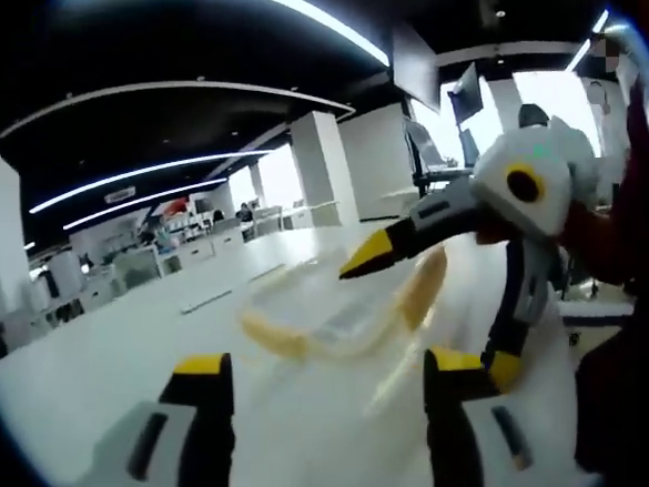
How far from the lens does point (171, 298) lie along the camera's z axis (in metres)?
0.530

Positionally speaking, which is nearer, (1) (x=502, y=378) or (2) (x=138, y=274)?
(1) (x=502, y=378)

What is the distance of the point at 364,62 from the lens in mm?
2946

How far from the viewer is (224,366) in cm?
8.4

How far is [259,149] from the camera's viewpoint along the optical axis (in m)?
5.573

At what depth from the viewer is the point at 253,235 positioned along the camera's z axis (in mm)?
2837

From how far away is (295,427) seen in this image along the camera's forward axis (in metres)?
0.137

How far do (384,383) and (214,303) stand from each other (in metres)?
0.397

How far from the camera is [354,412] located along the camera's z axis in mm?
144

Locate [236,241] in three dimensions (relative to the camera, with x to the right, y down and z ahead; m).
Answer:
(-1.030, -0.027, 2.614)

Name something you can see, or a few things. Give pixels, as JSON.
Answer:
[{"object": "long white table", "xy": [110, 357]}]

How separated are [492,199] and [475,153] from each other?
1594 millimetres

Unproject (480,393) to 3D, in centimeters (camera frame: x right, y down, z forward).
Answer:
(5.8, 5.5, 5.8)

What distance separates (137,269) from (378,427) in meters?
2.293

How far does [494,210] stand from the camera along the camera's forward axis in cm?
13.3

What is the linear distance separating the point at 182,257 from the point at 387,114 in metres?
4.751

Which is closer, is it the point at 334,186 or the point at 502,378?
the point at 502,378

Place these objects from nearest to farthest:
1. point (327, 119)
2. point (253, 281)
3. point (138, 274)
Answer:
point (253, 281) → point (138, 274) → point (327, 119)
